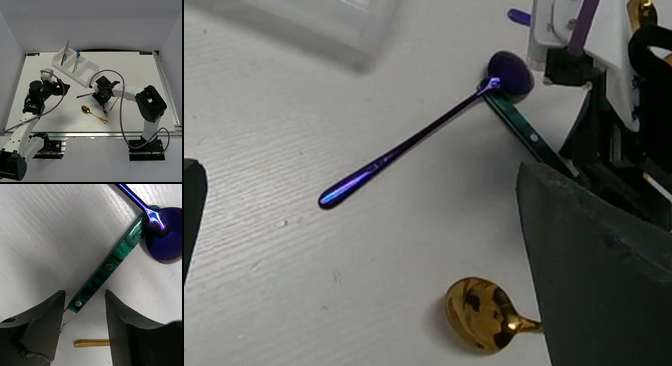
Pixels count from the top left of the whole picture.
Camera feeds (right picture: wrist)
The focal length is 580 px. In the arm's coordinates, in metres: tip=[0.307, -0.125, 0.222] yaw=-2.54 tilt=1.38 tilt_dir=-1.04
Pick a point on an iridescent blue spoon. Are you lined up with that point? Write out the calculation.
Iridescent blue spoon: pixel (408, 144)
Going straight down, the gripper lands at: (246, 299)
Gap right in the picture ≈ 0.096 m
Gap up in the picture ≈ 0.109 m
Picture right, in the arm's axes = (cos(yaw), sin(yaw)) = (cos(-2.54), sin(-2.54)) = (-0.824, -0.566)
Picture up, in the arm's axes = (-sin(yaw), cos(yaw)) = (0.566, -0.824)
Move = gap right × picture right + gap up × picture up = 0.096 × (-0.824, -0.566) + 0.109 × (0.566, -0.824) = (-0.017, -0.144) m
New position = tip + move = (0.307, -0.125) + (-0.017, -0.144) = (0.290, -0.269) m
Length of the move = √((-0.017)² + (-0.144)²) = 0.145 m
Lined up (within 0.02 m)? 0.145 ≥ 0.02, so no
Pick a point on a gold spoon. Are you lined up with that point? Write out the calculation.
Gold spoon: pixel (482, 316)
Going straight down, the gripper lands at: (246, 299)
Gap right in the picture ≈ 0.136 m
Gap up in the picture ≈ -0.005 m
Picture right, in the arm's axes = (cos(yaw), sin(yaw)) = (cos(-2.54), sin(-2.54)) = (-0.824, -0.566)
Picture up, in the arm's axes = (-sin(yaw), cos(yaw)) = (0.566, -0.824)
Move = gap right × picture right + gap up × picture up = 0.136 × (-0.824, -0.566) + (-0.005) × (0.566, -0.824) = (-0.115, -0.073) m
New position = tip + move = (0.307, -0.125) + (-0.115, -0.073) = (0.192, -0.198) m
Length of the move = √((-0.115)² + (-0.073)²) = 0.136 m
Lined up (within 0.02 m)? 0.136 ≥ 0.02, so no
